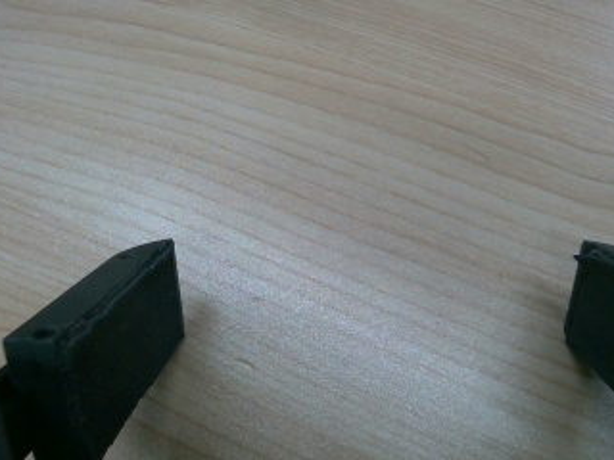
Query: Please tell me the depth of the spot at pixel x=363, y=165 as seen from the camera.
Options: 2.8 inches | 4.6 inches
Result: 4.6 inches
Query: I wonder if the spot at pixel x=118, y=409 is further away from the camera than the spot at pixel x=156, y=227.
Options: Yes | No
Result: No
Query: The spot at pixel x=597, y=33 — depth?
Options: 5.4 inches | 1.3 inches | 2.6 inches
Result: 5.4 inches
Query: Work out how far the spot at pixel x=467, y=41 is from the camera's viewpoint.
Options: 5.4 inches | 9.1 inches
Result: 5.4 inches
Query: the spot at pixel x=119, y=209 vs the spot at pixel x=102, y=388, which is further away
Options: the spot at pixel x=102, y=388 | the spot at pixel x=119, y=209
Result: the spot at pixel x=119, y=209
